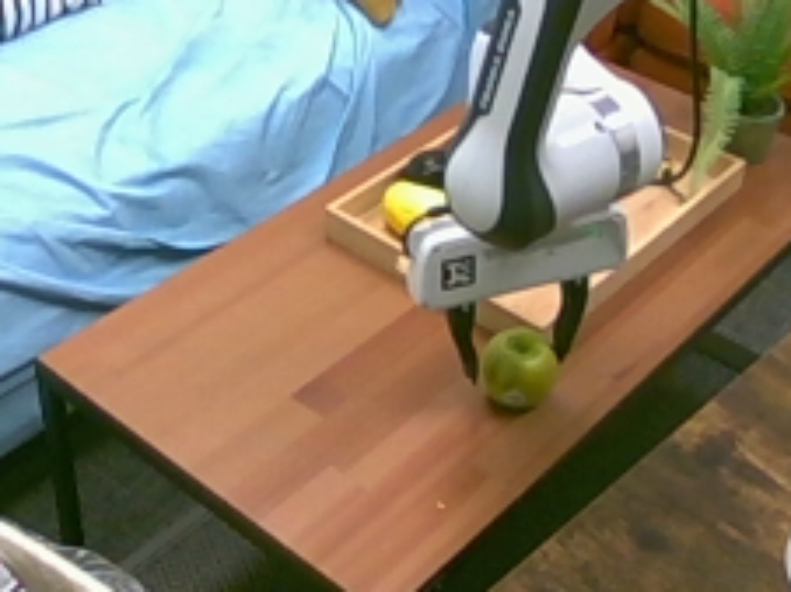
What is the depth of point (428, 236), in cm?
118.3
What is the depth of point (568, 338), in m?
1.28
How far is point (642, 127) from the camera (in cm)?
105.4
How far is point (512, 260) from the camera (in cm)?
120.8
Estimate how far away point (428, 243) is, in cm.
117.8
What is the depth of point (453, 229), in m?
1.19
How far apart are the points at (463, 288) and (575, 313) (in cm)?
12.4
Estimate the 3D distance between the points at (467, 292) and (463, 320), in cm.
3.5
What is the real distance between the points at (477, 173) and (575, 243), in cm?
23.0
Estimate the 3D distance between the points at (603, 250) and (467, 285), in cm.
12.8
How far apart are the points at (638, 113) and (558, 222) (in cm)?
11.3
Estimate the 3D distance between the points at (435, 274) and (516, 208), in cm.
19.8
